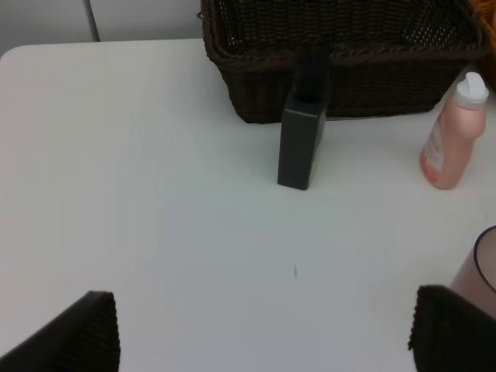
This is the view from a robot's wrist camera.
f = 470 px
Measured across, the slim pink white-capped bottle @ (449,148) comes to 4.2 cm.
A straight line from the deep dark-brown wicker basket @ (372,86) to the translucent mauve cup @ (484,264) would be 23.6 cm long.
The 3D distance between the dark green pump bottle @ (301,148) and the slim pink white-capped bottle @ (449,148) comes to 14.2 cm.
